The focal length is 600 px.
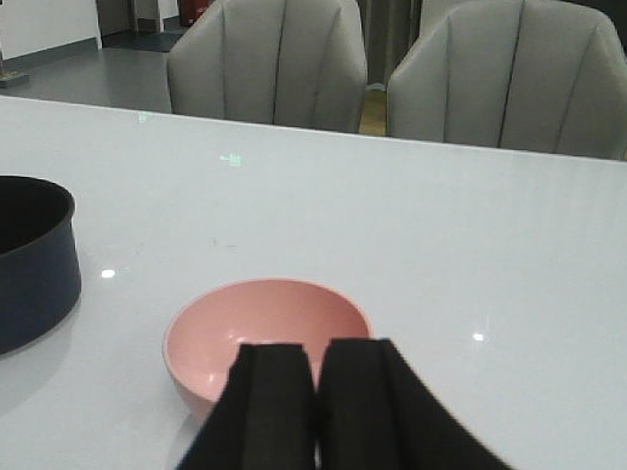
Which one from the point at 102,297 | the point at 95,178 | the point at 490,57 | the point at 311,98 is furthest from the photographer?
the point at 311,98

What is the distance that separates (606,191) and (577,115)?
48.5 centimetres

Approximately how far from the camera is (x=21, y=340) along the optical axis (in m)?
0.456

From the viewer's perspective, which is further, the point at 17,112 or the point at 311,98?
the point at 311,98

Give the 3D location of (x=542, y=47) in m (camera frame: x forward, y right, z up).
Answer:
(1.219, 0.463, 0.379)

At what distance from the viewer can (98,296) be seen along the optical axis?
52.2 centimetres

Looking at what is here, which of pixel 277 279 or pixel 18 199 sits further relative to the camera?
pixel 18 199

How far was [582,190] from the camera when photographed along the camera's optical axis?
0.759m

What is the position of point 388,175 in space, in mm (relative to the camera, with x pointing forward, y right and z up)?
(795, 100, 80)

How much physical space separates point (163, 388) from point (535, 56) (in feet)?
3.563

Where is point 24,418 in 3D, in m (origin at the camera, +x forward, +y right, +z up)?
(0.395, -0.190, -0.121)

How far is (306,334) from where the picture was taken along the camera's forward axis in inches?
17.12

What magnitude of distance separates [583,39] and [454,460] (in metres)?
1.286

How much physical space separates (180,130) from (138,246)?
38.4cm

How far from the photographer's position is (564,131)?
1.207 meters

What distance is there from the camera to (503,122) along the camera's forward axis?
128.1 centimetres

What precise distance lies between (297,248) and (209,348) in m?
0.218

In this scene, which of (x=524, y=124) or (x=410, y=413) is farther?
(x=524, y=124)

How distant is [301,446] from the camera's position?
0.264ft

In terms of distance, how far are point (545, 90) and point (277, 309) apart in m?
0.987

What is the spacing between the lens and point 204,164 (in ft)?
2.677

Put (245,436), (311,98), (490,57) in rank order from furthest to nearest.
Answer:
(311,98), (490,57), (245,436)

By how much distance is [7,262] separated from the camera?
0.419 metres
